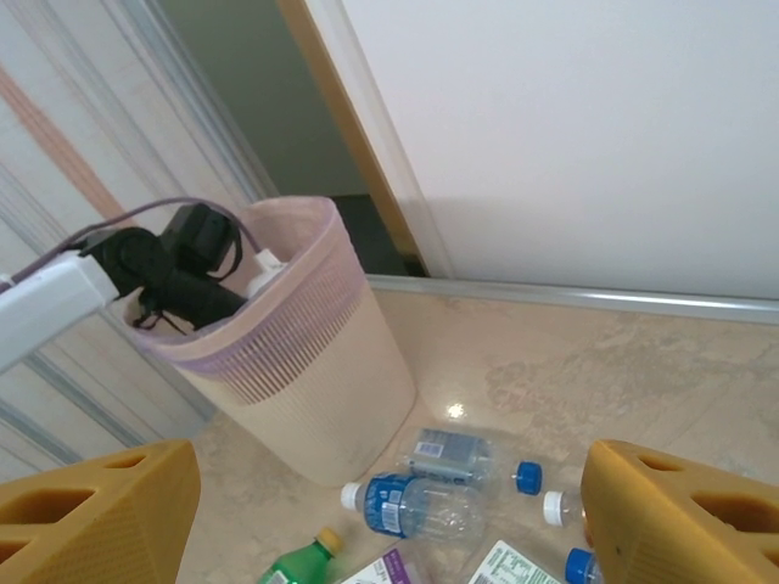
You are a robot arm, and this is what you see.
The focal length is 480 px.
1. Hey, is the white cap at 553,499 more than 0.77 m away from the gripper's fingertips if you measure in a straight line? True or false?
false
2. left or right: gripper position relative to the blue-labelled bottle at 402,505 in the image?
left
3. gripper goes 0.41 m forward, fingertips past the blue-labelled bottle? True or false?
true
